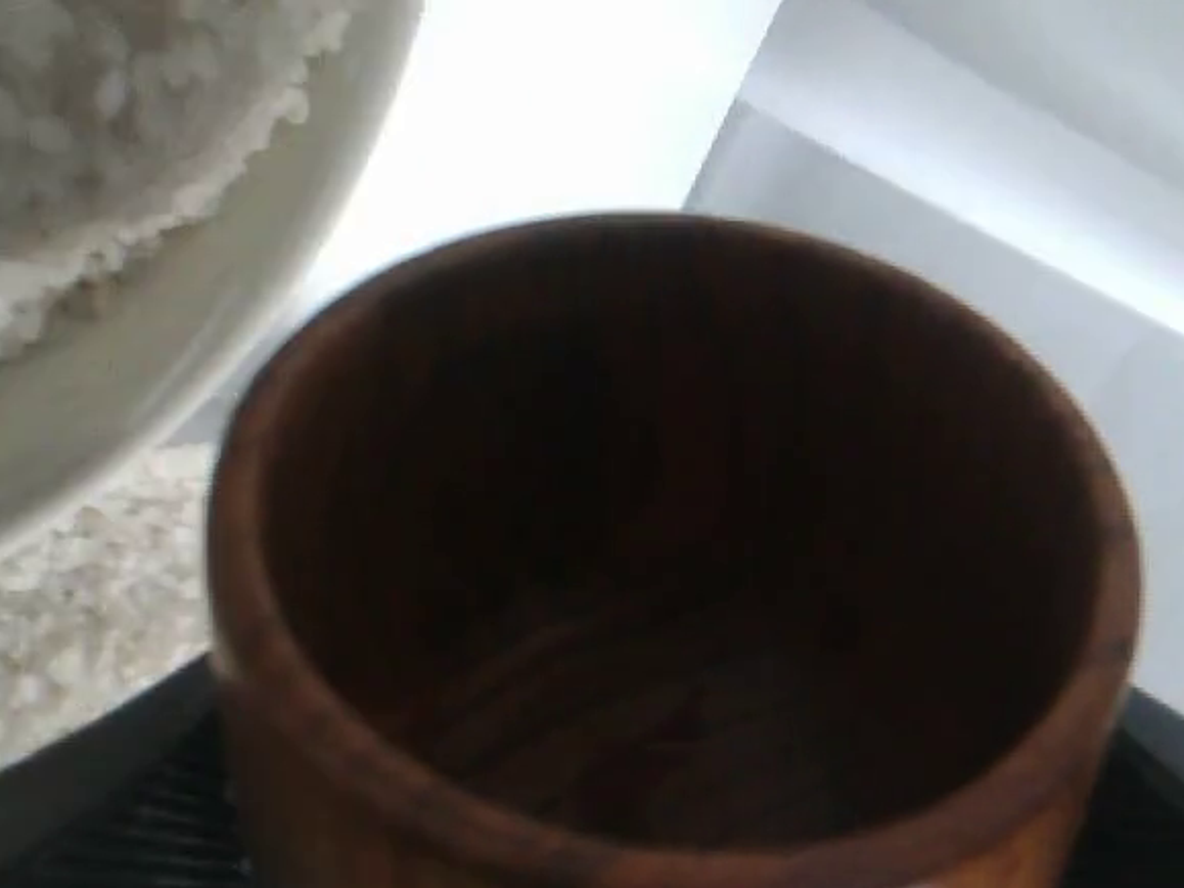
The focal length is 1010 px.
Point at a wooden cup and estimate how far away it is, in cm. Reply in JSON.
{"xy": [673, 578], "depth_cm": 12.2}
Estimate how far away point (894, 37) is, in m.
0.497
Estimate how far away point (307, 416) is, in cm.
8.7
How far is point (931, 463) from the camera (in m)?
0.103
